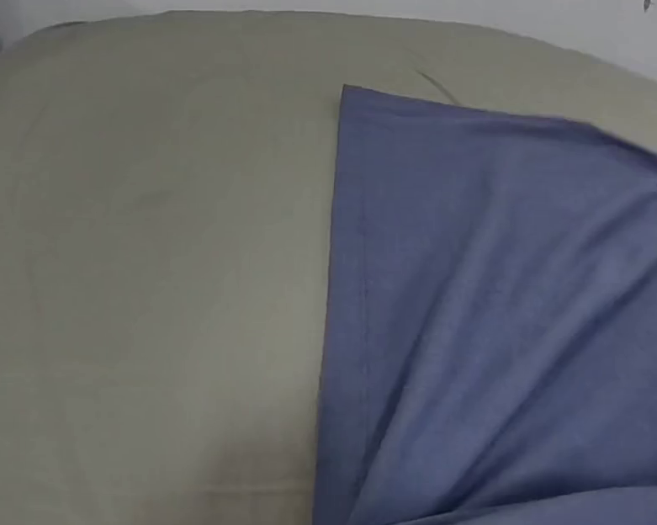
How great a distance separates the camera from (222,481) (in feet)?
0.55

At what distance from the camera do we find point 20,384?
188 mm

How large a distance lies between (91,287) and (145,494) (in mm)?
126

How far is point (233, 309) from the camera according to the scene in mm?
238

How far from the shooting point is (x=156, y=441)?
177 millimetres

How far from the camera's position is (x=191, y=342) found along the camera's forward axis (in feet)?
0.72

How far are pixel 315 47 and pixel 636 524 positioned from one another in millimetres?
686

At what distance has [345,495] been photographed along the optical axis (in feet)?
0.55

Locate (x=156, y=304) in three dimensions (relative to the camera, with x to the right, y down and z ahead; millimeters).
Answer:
(-88, 19, 235)

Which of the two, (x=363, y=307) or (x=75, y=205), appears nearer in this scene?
(x=363, y=307)

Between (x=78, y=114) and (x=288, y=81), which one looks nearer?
(x=78, y=114)

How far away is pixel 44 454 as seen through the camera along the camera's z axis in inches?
6.44

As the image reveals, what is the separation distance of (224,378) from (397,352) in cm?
7.8

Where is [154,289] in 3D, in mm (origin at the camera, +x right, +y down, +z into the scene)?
(-92, 11, 244)

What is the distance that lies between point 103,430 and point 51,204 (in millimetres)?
193

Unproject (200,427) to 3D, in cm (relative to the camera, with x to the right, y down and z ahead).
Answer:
(-5.3, 6.7, 18.4)

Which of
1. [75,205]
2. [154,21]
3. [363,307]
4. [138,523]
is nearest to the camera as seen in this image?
[138,523]

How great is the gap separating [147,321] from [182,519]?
10.4 cm

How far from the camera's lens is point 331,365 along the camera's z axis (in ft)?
0.70

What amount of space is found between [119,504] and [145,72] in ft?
1.67

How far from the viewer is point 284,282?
0.847ft

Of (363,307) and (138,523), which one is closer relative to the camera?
(138,523)

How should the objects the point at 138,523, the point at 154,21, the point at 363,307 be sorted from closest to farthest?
the point at 138,523
the point at 363,307
the point at 154,21
